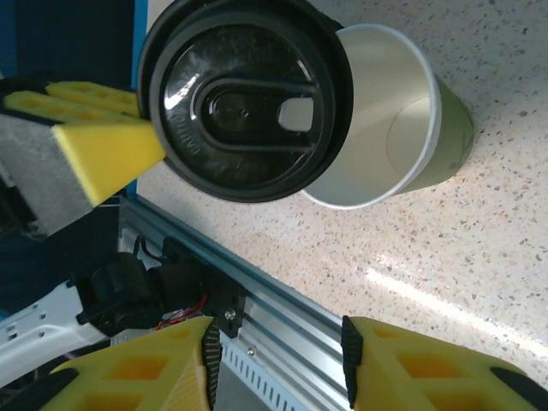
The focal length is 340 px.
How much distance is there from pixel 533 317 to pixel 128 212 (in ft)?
2.082

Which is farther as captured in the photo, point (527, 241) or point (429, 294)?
point (429, 294)

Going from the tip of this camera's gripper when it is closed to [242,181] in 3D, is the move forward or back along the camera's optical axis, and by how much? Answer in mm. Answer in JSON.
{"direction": "forward", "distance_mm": 46}

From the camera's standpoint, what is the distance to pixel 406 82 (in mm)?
217

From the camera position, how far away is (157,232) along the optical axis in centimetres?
56.4

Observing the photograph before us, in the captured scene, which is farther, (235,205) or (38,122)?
(235,205)

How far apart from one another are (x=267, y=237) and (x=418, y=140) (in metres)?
0.187

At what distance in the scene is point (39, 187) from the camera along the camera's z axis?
0.445 ft

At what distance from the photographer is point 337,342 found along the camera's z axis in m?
0.309

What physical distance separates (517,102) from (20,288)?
0.762 metres

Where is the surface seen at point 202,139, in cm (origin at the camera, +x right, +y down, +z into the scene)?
(-2.8, -2.7, 13.1)

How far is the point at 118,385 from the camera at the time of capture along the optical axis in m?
0.058

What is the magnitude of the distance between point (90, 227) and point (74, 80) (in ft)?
1.873

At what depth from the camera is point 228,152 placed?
0.133 meters

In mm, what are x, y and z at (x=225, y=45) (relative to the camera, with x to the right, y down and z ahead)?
(-18, -58, 118)

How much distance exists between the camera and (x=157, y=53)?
126 mm

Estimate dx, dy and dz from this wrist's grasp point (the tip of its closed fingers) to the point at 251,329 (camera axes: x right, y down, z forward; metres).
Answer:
(-0.030, 0.109, 0.308)

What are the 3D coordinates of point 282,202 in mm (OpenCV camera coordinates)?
(7, -7, 351)

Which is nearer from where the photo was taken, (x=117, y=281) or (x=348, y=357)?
(x=348, y=357)

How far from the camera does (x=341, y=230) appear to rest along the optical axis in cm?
29.9

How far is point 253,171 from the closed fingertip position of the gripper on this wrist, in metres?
0.067

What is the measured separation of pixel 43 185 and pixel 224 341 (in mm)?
358

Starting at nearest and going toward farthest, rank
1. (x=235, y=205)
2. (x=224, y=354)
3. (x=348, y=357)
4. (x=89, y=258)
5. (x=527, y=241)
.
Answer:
(x=348, y=357)
(x=527, y=241)
(x=235, y=205)
(x=224, y=354)
(x=89, y=258)

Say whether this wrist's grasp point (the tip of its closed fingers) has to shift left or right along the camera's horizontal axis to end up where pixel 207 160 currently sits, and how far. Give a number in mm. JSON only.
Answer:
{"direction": "left", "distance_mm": 29}

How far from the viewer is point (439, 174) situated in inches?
7.35

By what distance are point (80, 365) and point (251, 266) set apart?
0.333m

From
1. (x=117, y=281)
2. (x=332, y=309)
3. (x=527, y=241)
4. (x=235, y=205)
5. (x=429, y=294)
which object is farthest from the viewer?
(x=235, y=205)
